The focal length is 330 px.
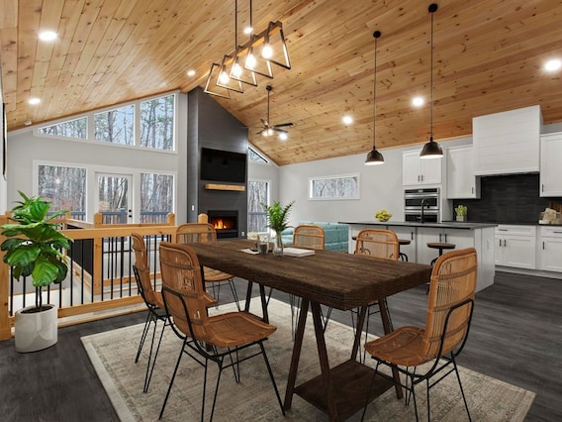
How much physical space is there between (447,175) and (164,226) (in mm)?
5370

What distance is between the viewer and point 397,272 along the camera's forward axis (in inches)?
69.2

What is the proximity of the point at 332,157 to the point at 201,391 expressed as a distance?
7.67 metres

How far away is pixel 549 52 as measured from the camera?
4434 mm

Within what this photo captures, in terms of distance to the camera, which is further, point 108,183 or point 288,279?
point 108,183

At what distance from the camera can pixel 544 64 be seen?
4.63m

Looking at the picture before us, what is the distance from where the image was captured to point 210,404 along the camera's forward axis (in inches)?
75.3

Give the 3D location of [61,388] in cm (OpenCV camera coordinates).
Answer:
(-137, 111, 207)

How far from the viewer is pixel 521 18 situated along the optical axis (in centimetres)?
413

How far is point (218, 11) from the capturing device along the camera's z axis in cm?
413

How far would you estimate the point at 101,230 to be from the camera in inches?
136

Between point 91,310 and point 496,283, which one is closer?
point 91,310

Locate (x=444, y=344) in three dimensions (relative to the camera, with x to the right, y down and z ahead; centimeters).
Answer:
(74, 60, 151)

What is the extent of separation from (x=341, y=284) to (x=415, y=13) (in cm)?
441

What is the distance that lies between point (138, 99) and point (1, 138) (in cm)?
403

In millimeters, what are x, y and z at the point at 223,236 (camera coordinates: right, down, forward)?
(-1444, 628, 8296)

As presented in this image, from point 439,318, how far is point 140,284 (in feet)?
6.10

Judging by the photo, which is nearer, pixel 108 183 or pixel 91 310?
pixel 91 310

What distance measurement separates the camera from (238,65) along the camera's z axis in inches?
116

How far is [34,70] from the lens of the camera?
3717 mm

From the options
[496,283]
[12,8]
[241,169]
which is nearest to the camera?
[12,8]

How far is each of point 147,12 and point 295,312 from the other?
350 centimetres

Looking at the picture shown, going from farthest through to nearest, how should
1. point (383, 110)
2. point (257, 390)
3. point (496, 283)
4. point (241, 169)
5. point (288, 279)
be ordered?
point (241, 169) > point (383, 110) > point (496, 283) > point (257, 390) > point (288, 279)
